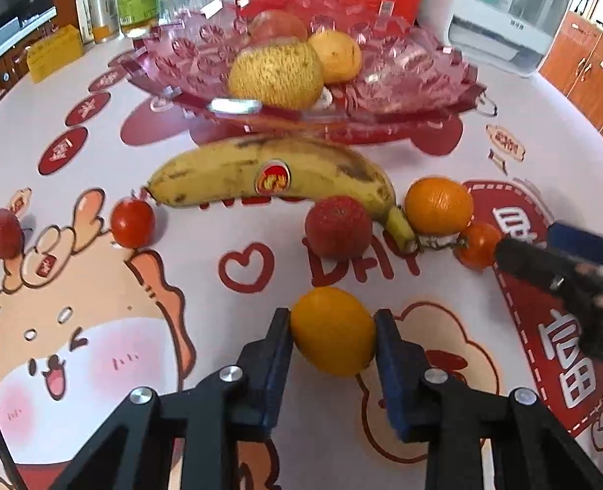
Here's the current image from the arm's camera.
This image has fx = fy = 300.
Could you estimate how much farther point (x=358, y=219) is from the camera than point (x=411, y=439)? No need to be exact. -> 8 cm
Could you estimate how much farther point (x=233, y=151) is from the camera than point (x=468, y=484)? No need to be exact. -> 12 cm
How far away from the viewer does point (x=507, y=352) sit? No need to be exact. -> 14 cm
How far is it from point (x=358, y=219) over to point (x=198, y=150)? No need to be exact. -> 10 cm
Point (x=411, y=439) from point (x=172, y=310), distance? No need to be exact. -> 12 cm
How far is it from point (x=468, y=484) over to point (x=233, y=151)? No need to be exact. -> 17 cm
Tell me the distance from the viewpoint to point (x=172, y=310). No need to be exact. -> 14 cm
Point (x=198, y=150) is how far from the camera? No need to be exact. -> 16 cm
